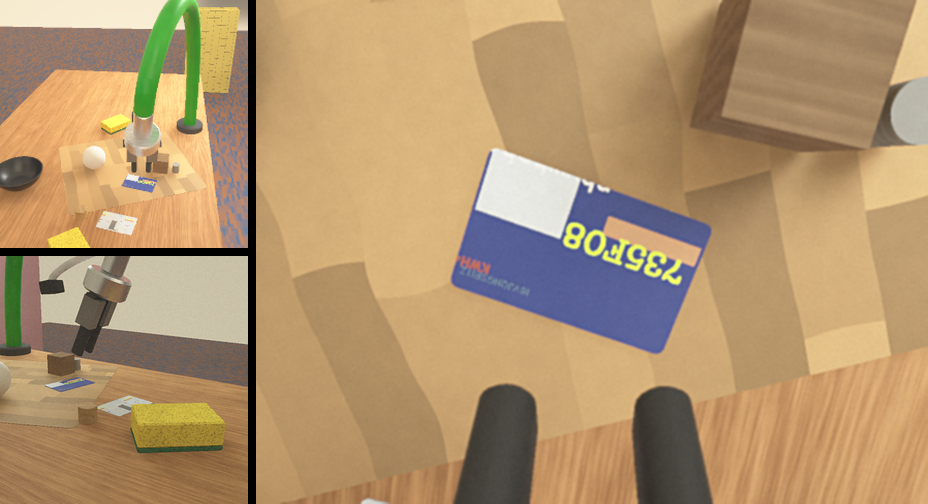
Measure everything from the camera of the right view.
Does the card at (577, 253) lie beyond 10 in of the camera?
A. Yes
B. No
B
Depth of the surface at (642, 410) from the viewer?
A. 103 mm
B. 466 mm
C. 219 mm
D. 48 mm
A
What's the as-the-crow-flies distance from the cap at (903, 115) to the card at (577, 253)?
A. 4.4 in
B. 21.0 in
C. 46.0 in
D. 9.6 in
A
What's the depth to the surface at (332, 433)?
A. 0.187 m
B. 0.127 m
A
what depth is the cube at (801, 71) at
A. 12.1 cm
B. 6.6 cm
A
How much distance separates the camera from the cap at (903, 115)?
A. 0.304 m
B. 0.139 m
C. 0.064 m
B
